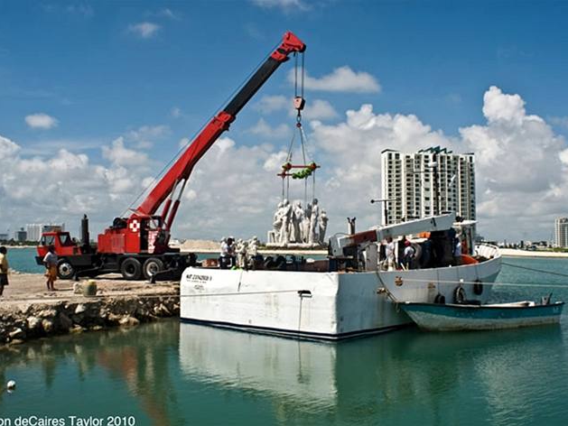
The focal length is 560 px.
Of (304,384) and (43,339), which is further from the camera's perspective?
(43,339)

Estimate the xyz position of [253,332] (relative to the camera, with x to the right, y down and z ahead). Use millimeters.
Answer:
(-1012, 3952, 18402)

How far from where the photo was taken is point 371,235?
63.5 feet

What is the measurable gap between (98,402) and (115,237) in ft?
51.1

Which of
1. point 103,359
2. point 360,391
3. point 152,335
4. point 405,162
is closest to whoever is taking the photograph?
point 360,391

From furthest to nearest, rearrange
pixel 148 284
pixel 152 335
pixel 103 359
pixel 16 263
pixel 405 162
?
pixel 16 263, pixel 405 162, pixel 148 284, pixel 152 335, pixel 103 359

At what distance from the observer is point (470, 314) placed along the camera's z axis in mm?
18622

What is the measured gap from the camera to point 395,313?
1841 centimetres

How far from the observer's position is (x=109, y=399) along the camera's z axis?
1199 cm

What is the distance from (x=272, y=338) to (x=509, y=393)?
7.47 meters

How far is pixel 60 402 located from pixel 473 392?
30.0 ft

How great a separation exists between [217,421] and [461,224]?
18975mm

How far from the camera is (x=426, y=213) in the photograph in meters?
28.9

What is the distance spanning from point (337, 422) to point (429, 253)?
36.8ft

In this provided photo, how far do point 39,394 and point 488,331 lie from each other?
1424 centimetres

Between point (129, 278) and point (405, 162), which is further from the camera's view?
point (405, 162)

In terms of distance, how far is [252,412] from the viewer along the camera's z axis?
1131 centimetres

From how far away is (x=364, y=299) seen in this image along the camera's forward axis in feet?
56.3

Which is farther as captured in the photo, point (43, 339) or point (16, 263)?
point (16, 263)

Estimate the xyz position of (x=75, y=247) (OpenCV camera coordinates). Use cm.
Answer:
(-1010, 168, 2708)

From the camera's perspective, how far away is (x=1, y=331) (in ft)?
53.5

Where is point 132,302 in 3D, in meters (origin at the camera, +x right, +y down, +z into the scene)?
(-5.58, 3.31, 20.54)

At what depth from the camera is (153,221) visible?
2649 cm
